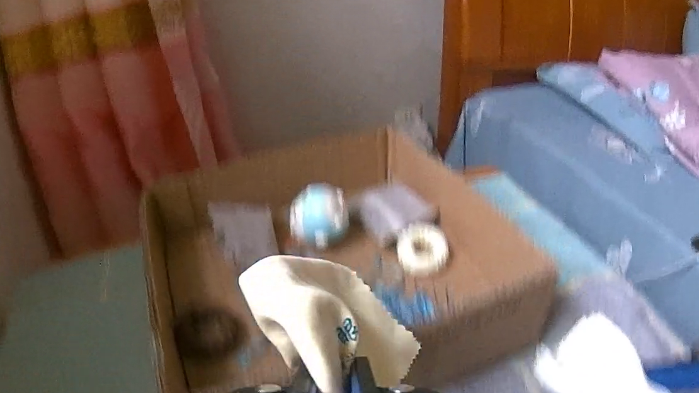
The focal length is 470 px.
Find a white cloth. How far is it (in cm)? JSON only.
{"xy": [594, 371], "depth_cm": 20.5}
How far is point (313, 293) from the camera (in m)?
0.145
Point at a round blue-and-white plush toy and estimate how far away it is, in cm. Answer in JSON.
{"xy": [318, 215], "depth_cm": 38.8}
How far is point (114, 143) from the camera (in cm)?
63.2
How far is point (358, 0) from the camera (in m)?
1.038
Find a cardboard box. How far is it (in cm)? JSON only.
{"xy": [493, 294], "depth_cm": 26.6}
